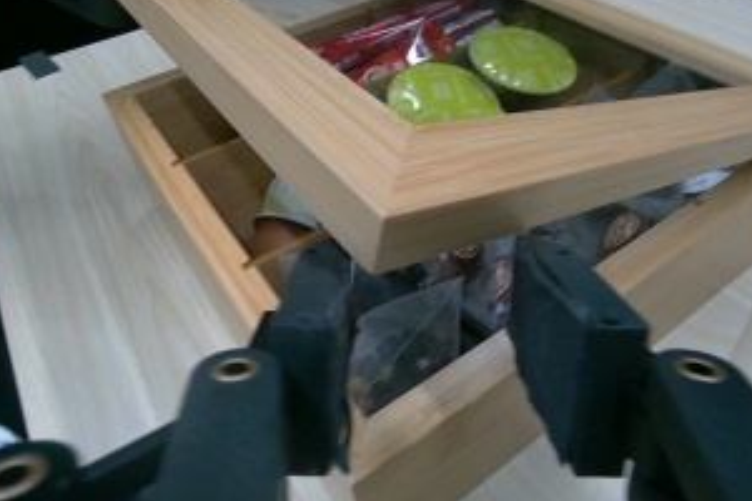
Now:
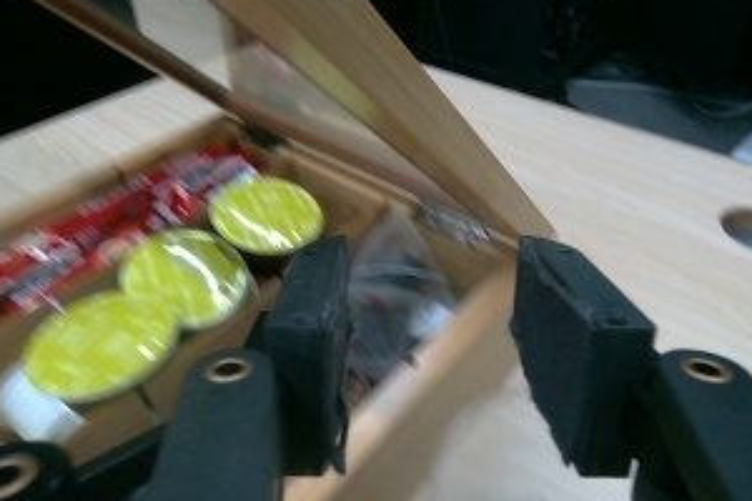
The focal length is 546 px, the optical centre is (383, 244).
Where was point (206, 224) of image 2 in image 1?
[463, 60]
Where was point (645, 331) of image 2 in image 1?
on the gripper
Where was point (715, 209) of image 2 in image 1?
out of view
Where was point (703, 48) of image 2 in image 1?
out of view
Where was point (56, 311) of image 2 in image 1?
hidden
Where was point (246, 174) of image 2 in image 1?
[494, 24]
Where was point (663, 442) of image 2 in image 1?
on the gripper
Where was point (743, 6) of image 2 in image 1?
out of view
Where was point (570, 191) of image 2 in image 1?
out of view
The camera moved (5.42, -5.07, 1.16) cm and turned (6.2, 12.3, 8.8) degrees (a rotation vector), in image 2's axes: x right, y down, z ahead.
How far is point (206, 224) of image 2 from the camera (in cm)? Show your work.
Same point in image 1: (463, 60)
Lens distortion: small
Without the rotation = (463, 60) rotated by (-6.2, -12.3, -8.8) degrees = (321, 123)
Disparity in x = 321 - 206 = 115 px
Pixels from centre = 321 - 383 = -62 px
Depth = (focal length * move right - pixels from centre * move ahead) / disparity = (546 * 5.42 - (-62) * 1.16) / 115 = (2959.32 - (-71.92)) / 115 = 3031.24 / 115 = 26.4 cm
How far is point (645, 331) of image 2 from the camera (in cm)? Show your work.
Same point in image 1: it moves with the camera, so can't triangulate
Estimated depth ≈ 7.0 cm
